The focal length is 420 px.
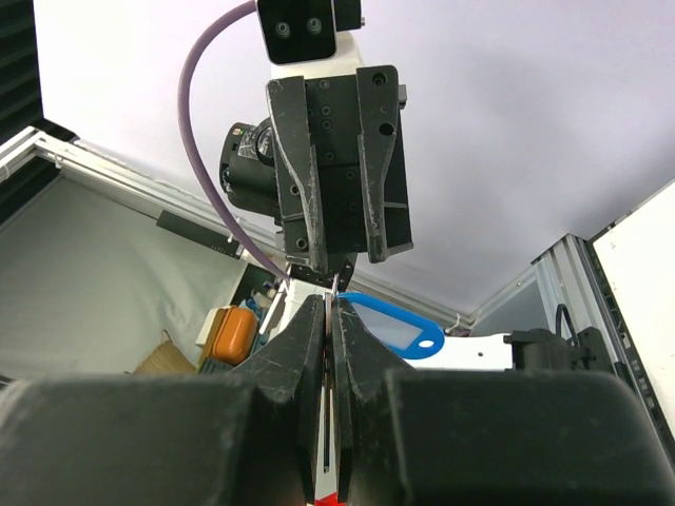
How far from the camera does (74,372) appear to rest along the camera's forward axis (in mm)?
2311

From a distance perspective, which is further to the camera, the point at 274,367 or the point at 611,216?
the point at 611,216

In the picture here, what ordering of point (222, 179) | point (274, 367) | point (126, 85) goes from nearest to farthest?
point (274, 367) < point (222, 179) < point (126, 85)

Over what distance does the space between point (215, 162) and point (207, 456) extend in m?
0.739

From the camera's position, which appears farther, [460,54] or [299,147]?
[460,54]

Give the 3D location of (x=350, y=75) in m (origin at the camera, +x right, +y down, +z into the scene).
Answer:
(0.009, -0.100, 0.234)

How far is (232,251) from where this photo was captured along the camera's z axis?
92.9 cm

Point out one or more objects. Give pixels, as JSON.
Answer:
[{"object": "keyring", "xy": [334, 288]}]

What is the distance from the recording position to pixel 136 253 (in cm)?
294.4

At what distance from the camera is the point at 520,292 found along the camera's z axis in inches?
30.82

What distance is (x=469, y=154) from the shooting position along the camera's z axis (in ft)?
2.089

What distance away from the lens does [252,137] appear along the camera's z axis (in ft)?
1.039

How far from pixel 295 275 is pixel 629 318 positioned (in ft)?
1.515

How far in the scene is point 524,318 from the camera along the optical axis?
74.1 cm

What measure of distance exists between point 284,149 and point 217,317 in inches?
102.29

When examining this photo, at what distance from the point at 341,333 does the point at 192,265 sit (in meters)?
3.148

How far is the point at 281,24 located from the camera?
23.3 cm

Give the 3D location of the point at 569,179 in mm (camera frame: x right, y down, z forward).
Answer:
(363, -112, 639)
